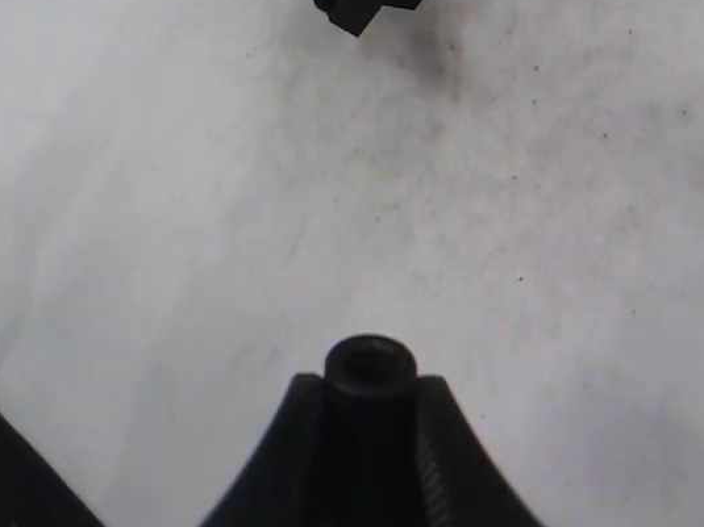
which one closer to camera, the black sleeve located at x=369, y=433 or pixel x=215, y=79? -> black sleeve located at x=369, y=433
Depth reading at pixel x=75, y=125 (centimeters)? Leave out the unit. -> 37.1
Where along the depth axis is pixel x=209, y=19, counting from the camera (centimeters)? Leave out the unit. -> 34.3
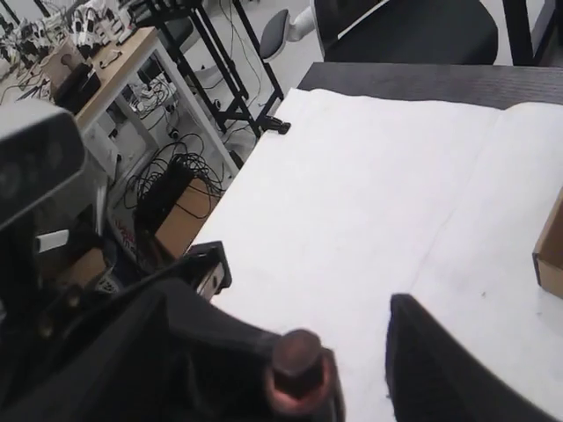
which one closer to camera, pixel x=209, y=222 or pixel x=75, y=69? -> pixel x=209, y=222
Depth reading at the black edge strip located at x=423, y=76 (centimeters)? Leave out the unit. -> 59.6
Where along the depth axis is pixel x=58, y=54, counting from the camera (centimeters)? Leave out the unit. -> 102.3
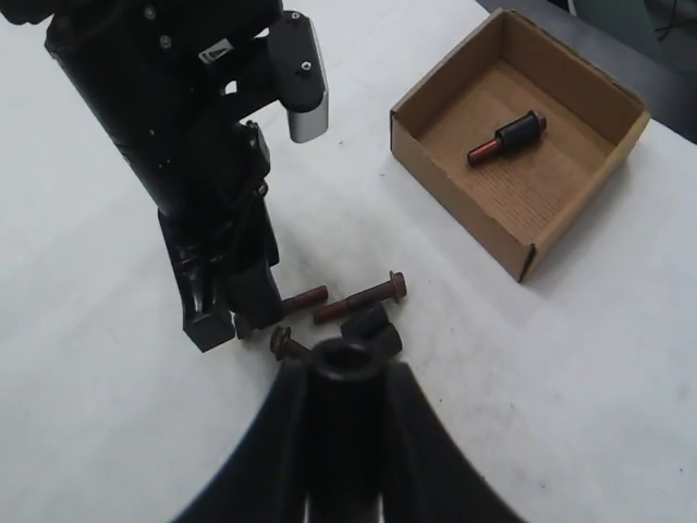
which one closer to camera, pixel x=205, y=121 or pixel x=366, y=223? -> pixel x=205, y=121
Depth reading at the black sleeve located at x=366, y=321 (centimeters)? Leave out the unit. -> 35.0
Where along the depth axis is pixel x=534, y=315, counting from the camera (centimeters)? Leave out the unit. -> 35.4
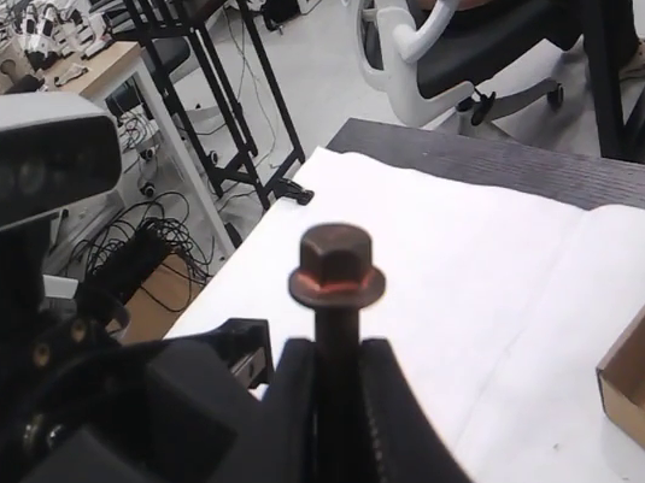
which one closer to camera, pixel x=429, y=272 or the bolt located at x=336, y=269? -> bolt located at x=336, y=269
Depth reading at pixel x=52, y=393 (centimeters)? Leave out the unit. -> 12.8
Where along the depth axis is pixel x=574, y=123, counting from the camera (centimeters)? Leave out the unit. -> 170.5
